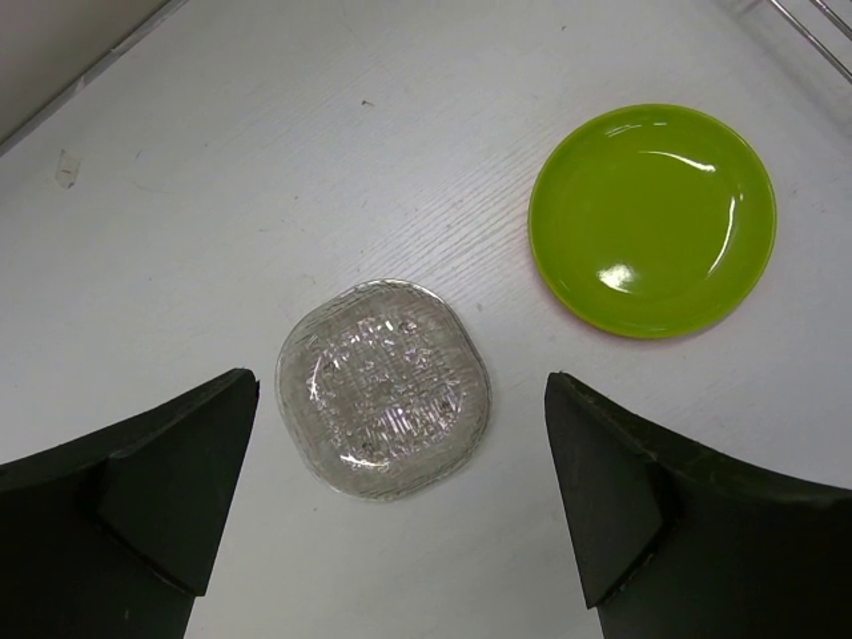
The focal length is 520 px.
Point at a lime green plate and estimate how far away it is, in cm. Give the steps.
Pixel: (652, 207)
Opposite edges: (529, 221), (775, 221)
Size in pixels = 775 - 529 = 246 px
Actual size ~ 15.2 cm
Distance from the camera = focal length * actual size / size in pixels = 520 * 15.2 / 246 = 32.1 cm
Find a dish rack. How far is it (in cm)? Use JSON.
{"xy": [800, 27], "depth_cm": 33.5}
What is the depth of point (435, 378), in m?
0.367
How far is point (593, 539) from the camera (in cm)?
10.8
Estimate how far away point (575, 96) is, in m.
0.362
